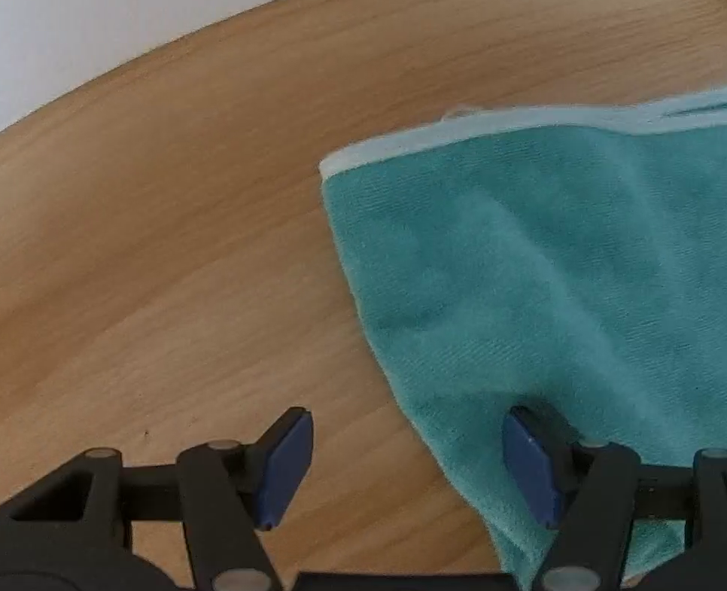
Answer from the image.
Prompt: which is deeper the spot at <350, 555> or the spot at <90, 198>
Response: the spot at <90, 198>

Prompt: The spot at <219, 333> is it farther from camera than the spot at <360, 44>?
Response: no

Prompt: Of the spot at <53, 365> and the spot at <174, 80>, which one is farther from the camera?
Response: the spot at <174, 80>

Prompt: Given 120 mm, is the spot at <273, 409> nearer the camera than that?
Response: no

